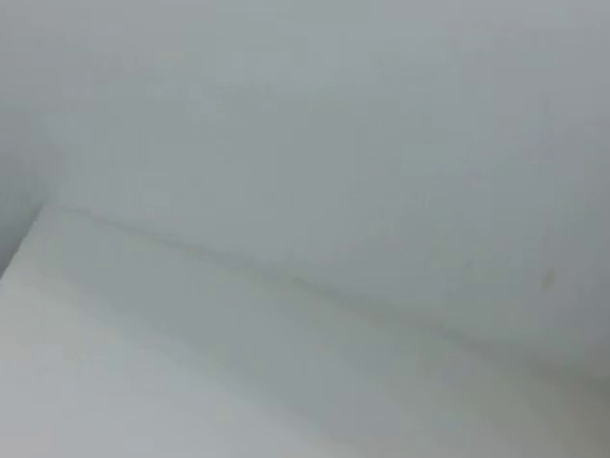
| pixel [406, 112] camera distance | 0.58 m |
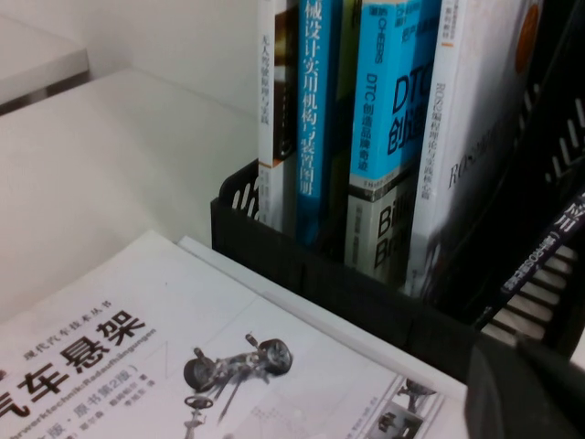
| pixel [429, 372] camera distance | 0.34 m |
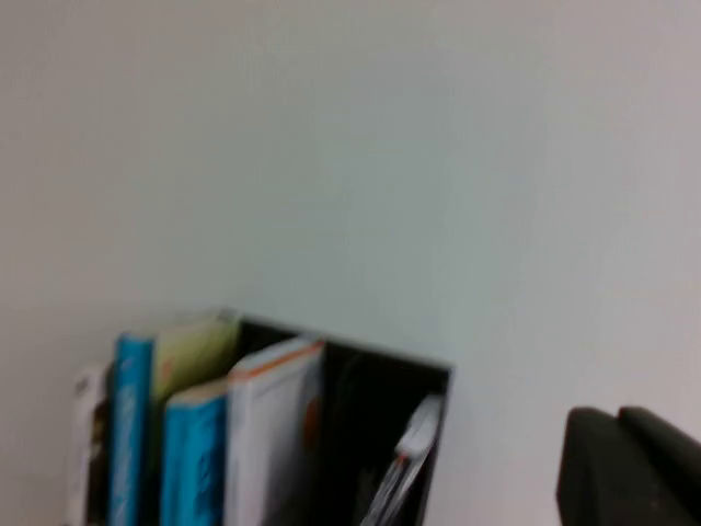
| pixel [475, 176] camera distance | 0.59 m |
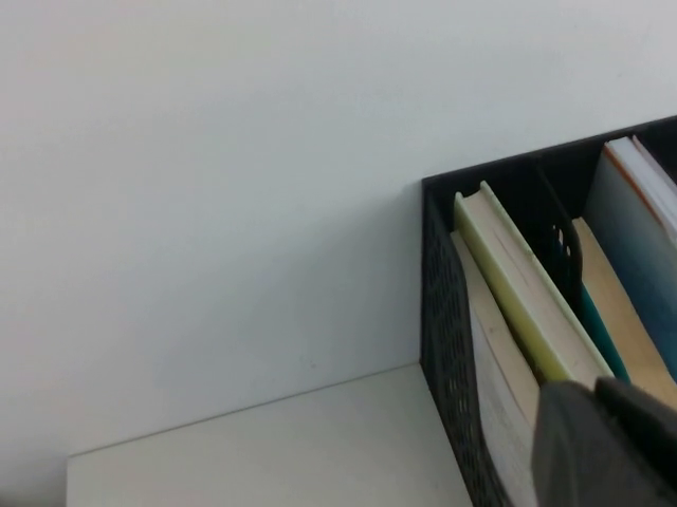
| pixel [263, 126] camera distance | 0.39 m |
